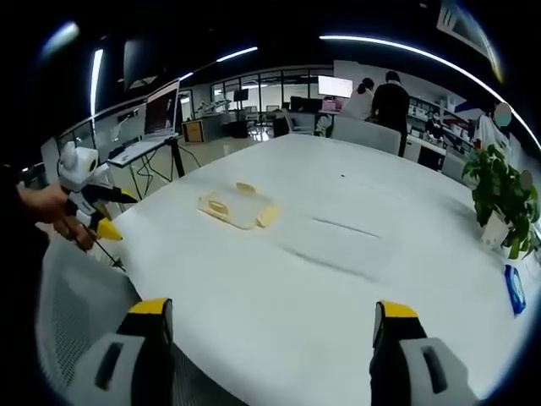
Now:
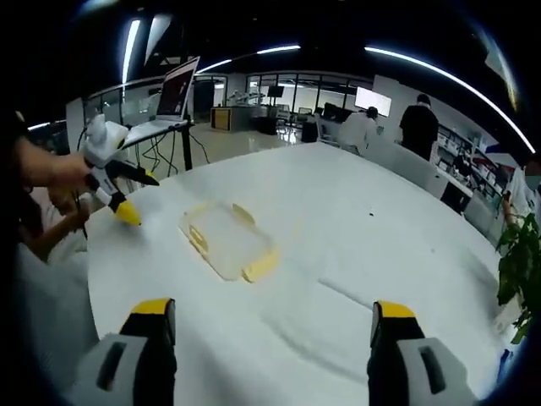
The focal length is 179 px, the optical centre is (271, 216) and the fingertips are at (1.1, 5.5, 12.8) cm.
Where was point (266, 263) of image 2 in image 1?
[272, 212]
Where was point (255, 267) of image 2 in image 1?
[265, 216]
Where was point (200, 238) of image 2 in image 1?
[221, 206]
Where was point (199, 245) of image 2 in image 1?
[218, 213]
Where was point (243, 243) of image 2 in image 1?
[251, 205]
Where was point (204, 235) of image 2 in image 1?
[223, 203]
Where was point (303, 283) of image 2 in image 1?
[301, 221]
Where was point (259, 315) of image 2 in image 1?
[275, 245]
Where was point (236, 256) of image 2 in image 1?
[248, 213]
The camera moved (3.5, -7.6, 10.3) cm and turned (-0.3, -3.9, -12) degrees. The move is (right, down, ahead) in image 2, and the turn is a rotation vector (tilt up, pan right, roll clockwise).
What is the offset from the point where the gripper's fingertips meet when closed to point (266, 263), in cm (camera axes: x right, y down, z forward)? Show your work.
In image 1: (272, 212)
Lens distortion: small
With the camera's turn undone = (272, 212) rotated by (0.3, 3.9, 12) degrees = (285, 213)
Parallax in y = 213 - 263 = -50 px
Pixels from centre = 213 - 216 = -3 px
Depth = (focal length * move down - pixels from centre * move ahead) / parallax = (179 * (-7.6) - (-3) * 10.3) / (-50) = (-1360.4 - (-30.9)) / (-50) = -1329.5 / (-50) = 26.6 cm
Right of the camera = (x - centre x) * depth / focal length = (266 - 271) * 26.6 / 179 = -0.7 cm
Down from the camera = (y - centre y) * depth / focal length = (263 - 216) * 26.6 / 179 = 7.0 cm
From the fingertips = (right, down, depth) - fingertips = (-0.7, 7.0, 26.6) - (1.1, 5.5, 12.8) = (-1.8, 1.5, 13.8) cm
Between the fingers? no
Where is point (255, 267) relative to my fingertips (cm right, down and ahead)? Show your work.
In image 1: (265, 216)
Lens distortion: small
With the camera's turn undone = (265, 216) rotated by (0.3, 3.9, 12) degrees = (277, 215)
Parallax in y = 215 - 267 = -52 px
Pixels from centre = 215 - 216 = -1 px
Depth = (focal length * move down - pixels from centre * move ahead) / parallax = (179 * (-7.6) - (-1) * 10.3) / (-52) = (-1360.4 - (-10.3)) / (-52) = -1350.1 / (-52) = 26.0 cm
Right of the camera ≈ -2.4 cm
Down from the camera ≈ 7.6 cm
From the fingertips = (right, down, depth) - fingertips = (-2.4, 7.6, 26.0) - (1.1, 5.5, 12.8) = (-3.5, 2.1, 13.2) cm
Between the fingers? no
